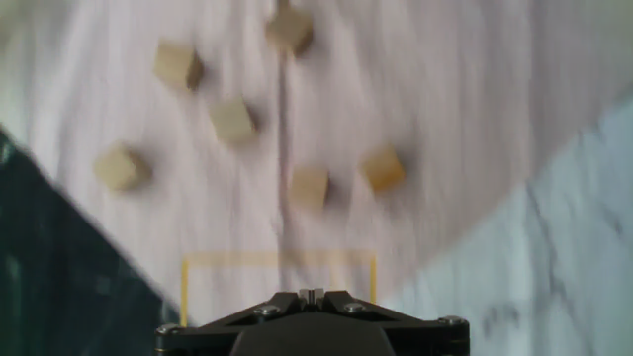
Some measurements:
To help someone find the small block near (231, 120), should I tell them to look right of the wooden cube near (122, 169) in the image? yes
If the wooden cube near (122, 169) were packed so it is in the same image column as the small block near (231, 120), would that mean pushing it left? no
